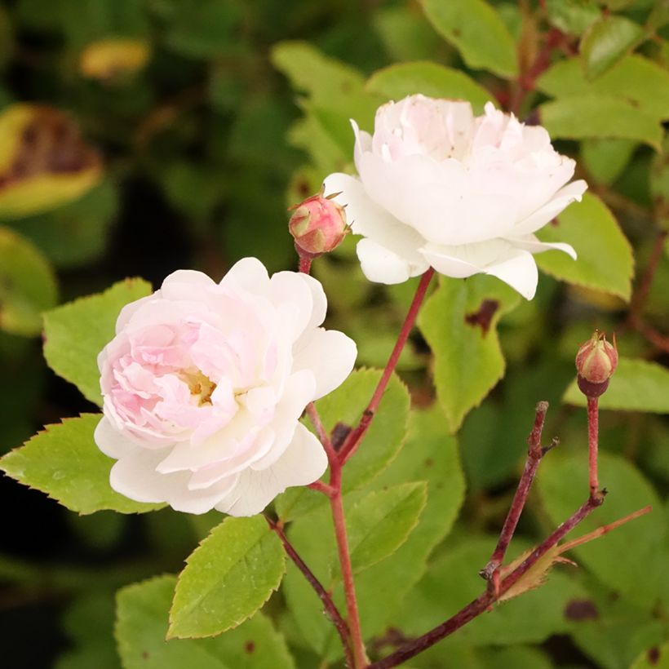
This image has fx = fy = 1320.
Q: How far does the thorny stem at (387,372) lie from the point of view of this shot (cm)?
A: 25.1 centimetres
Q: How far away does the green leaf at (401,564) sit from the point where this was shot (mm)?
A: 292 millimetres
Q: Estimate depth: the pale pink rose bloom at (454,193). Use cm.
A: 23.8 centimetres
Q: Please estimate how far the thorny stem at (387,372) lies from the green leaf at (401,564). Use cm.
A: 6.0 centimetres
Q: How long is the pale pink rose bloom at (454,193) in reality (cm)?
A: 4.7 centimetres
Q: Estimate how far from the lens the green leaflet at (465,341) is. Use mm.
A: 293 millimetres
